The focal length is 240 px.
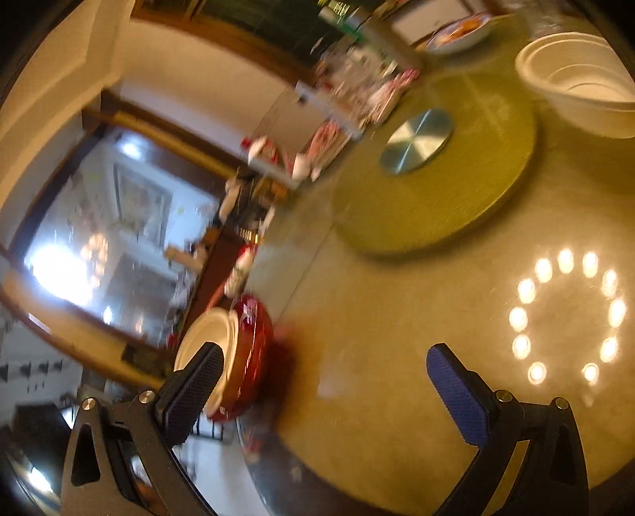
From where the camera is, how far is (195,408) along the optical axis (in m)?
0.07

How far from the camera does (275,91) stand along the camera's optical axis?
1.38 meters

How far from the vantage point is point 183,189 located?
1692mm

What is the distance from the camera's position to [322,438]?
0.21m

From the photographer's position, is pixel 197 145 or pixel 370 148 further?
pixel 197 145

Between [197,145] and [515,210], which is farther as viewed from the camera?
[197,145]

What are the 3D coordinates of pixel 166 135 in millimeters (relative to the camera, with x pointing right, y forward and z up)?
(-1240, 1398, 1083)

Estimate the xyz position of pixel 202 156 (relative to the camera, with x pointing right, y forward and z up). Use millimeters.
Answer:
(-943, 1572, 905)

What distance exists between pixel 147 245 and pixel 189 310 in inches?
115.82

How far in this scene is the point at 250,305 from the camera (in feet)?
0.97

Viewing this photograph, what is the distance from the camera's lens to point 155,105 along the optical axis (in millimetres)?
1343

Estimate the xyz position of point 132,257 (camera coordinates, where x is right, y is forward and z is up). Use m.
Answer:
(-3.105, 3.067, 0.250)

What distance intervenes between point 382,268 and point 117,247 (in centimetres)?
432.1

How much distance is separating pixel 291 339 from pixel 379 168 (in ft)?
0.91

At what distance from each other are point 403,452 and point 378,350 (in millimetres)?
98

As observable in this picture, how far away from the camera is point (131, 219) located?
9.106 feet

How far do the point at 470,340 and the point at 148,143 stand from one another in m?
2.12

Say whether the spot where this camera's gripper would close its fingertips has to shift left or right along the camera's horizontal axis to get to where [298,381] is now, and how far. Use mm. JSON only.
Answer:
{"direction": "left", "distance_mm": 34}

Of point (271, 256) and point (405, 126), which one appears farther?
point (271, 256)

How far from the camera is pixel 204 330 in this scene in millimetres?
335

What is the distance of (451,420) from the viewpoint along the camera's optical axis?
0.428 ft

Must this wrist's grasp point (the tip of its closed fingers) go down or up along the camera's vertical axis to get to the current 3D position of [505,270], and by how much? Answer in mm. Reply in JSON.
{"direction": "up", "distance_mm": 39}

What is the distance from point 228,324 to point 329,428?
17.4 centimetres

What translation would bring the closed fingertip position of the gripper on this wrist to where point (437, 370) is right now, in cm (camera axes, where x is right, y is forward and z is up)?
(4.8, -3.8, -0.6)

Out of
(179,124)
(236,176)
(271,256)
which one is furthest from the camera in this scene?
(179,124)

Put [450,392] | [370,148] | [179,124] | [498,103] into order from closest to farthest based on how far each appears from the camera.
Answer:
1. [450,392]
2. [498,103]
3. [370,148]
4. [179,124]

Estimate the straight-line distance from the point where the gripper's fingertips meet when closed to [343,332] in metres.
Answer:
0.14
